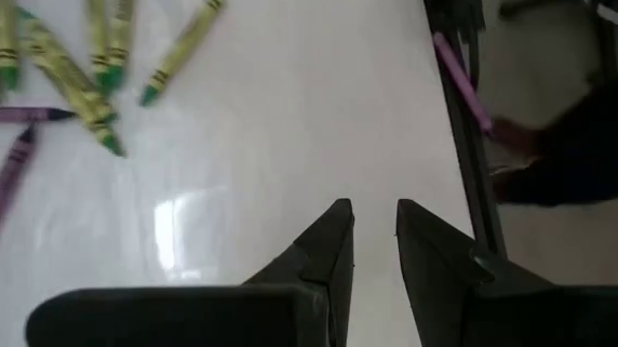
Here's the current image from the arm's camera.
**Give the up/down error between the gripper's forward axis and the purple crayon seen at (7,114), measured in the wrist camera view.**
Just 12mm up.

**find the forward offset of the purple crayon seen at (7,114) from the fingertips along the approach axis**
That'd be 92mm.

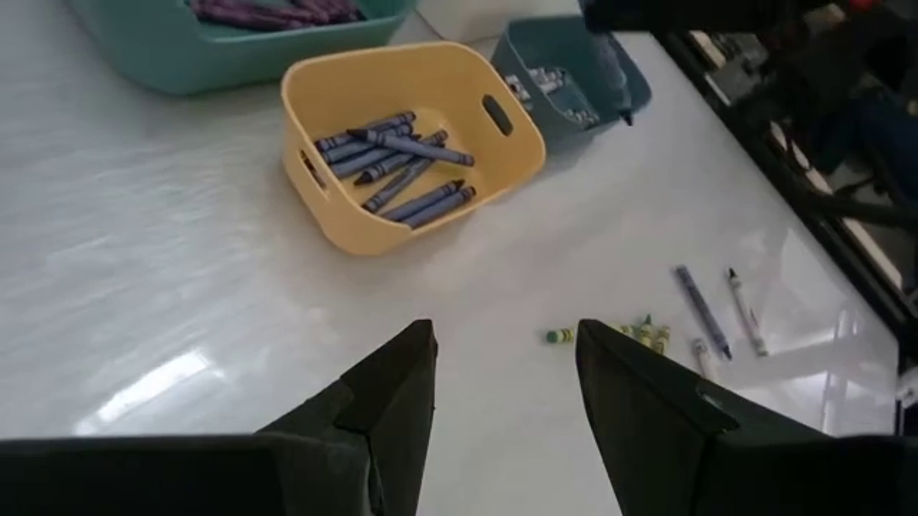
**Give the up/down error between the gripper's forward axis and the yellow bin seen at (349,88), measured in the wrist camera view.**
Just 59mm up.

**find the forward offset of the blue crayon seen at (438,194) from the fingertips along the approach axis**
That'd be 215mm.

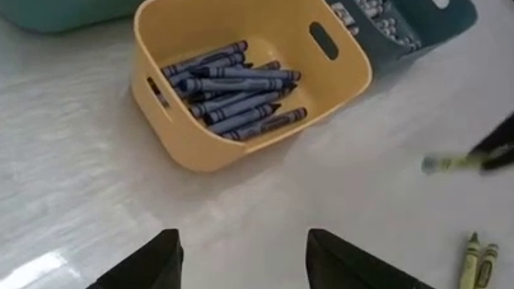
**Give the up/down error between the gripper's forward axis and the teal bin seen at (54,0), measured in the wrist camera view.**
Just 72mm up.

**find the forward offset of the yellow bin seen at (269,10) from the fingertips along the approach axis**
That'd be 244mm.

